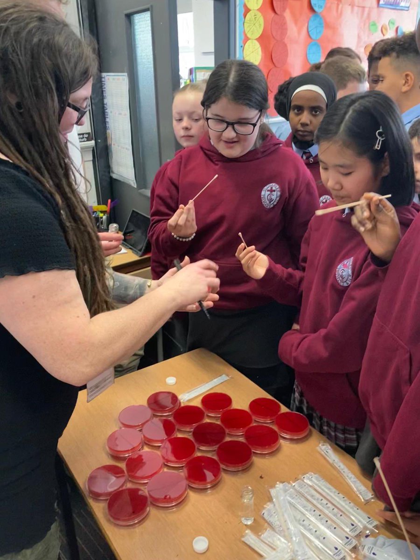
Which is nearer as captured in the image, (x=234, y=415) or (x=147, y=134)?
(x=234, y=415)

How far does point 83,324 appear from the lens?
67cm

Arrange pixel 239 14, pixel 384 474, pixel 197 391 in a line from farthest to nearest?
pixel 239 14, pixel 197 391, pixel 384 474

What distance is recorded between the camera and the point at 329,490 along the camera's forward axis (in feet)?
3.13

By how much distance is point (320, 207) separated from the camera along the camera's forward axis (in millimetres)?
1503

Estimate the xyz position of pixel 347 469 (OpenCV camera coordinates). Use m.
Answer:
(0.32, 0.44, 1.01)

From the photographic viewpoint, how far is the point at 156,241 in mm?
1541

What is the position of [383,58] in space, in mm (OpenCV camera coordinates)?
(767, -982, 1907)

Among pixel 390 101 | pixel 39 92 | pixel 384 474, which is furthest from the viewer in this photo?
pixel 390 101

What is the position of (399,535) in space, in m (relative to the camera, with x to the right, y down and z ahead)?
(0.38, 0.51, 0.87)

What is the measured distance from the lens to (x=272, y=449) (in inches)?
41.9

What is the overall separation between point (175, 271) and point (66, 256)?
0.52m

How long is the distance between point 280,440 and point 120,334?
61cm

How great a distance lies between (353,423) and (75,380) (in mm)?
797

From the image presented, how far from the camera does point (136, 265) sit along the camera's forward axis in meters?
2.34

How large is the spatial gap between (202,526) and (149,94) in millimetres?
2001

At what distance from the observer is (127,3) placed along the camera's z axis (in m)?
2.06

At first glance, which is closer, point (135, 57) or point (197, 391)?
point (197, 391)

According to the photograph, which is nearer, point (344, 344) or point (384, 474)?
point (384, 474)

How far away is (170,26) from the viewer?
1.86 m

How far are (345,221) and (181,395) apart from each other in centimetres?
68

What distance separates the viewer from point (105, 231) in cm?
265

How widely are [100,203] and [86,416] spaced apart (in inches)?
72.2
